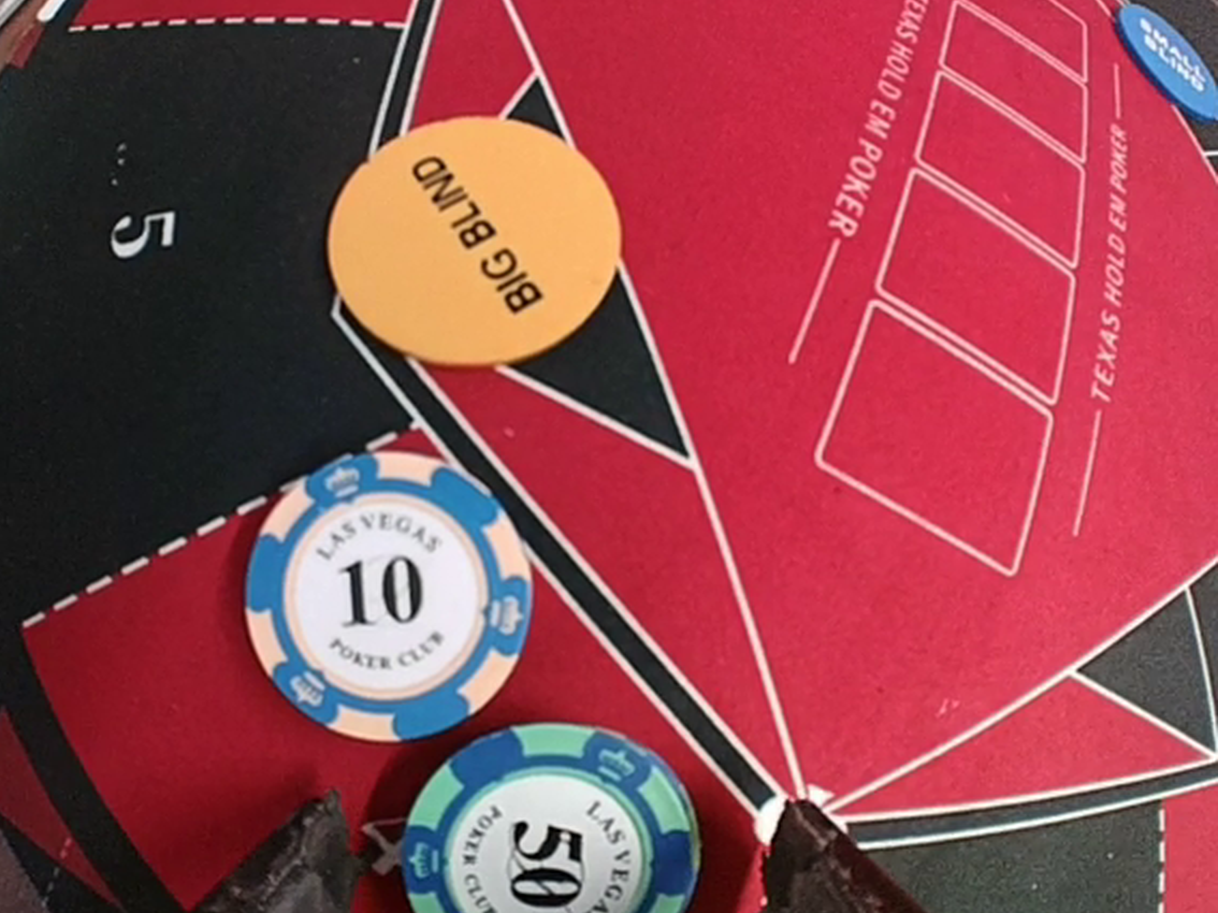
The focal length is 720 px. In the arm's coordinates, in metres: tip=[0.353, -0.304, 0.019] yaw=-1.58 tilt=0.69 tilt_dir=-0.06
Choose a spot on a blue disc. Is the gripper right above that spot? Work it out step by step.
Blue disc: pixel (553, 845)
Where the gripper would land: (558, 843)
Error right in the image ≈ -0.001 m
Error up in the image ≈ 0.001 m
Image right, in the arm's axes = (cos(yaw), sin(yaw)) = (cos(-1.58), sin(-1.58)) = (-0.009, -1.000)
Image up, in the arm's axes = (-sin(yaw), cos(yaw)) = (1.000, -0.009)
Move = error right × image right + error up × image up = -0.001 × (-0.009, -1.000) + 0.001 × (1.000, -0.009) = (0.001, 0.001) m
Target = tip + move = (0.353, -0.304) + (0.001, 0.001) = (0.354, -0.303) m
Distance to move = √(0.001² + 0.001²) = 0.001 m
Lined up (within 0.02 m)? 0.001 < 0.02, so yes
